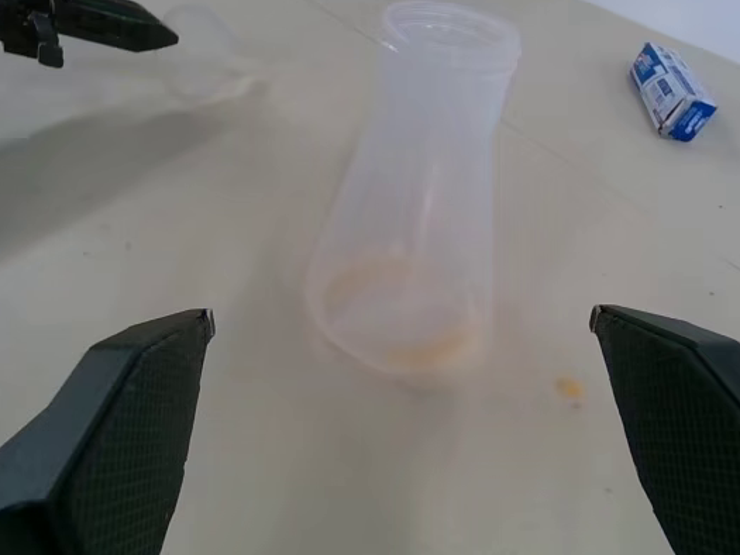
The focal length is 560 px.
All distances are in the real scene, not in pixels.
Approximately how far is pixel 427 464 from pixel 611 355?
12.9 centimetres

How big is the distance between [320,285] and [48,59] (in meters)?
0.229

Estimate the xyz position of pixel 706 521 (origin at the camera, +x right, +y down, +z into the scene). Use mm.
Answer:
(42, 31, 68)

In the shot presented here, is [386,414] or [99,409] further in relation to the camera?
[386,414]

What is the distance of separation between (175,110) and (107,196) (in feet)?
0.359

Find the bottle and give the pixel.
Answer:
[409,213]

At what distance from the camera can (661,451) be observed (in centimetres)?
7.8

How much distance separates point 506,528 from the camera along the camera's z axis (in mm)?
193

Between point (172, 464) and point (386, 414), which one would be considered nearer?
point (172, 464)

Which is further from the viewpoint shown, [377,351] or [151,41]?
[151,41]

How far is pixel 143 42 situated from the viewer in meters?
0.381

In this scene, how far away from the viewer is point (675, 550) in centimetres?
7.4

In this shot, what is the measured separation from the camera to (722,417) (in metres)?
0.066

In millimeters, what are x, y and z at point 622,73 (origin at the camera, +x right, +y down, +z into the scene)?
(260, -210, 573)

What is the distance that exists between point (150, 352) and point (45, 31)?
1.136 ft

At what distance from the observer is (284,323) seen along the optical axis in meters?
0.257

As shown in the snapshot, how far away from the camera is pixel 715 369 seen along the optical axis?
2.72 inches

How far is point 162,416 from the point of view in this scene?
3.02 inches
